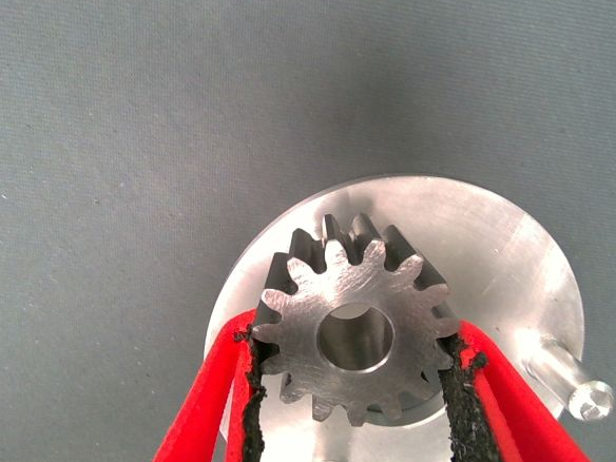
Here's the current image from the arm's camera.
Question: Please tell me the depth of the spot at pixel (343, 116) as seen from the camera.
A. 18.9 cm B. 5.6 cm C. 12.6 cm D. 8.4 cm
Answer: C.

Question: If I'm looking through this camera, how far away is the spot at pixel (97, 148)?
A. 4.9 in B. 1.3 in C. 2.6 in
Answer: A.

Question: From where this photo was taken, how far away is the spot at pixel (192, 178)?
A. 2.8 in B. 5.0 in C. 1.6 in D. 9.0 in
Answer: B.

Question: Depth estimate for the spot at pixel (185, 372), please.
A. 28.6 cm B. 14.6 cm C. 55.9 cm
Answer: B.

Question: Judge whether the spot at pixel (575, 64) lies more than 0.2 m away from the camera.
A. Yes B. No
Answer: B.

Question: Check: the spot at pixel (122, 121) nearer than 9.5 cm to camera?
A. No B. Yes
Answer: A.

